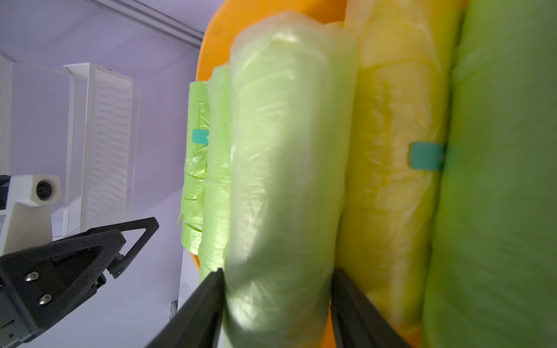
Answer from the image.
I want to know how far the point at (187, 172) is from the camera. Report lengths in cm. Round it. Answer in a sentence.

The point at (187, 172) lies at roughly 15cm from the camera.

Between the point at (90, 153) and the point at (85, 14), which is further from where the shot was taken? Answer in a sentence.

Depth comparison of the point at (85, 14) and the point at (90, 153): the farther is the point at (85, 14).

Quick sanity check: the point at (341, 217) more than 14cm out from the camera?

no

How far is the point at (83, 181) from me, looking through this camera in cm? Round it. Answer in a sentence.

From the viewpoint of this photo, the point at (83, 181) is 32cm away.

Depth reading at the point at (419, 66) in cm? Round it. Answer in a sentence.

The image puts the point at (419, 66) at a depth of 7cm.

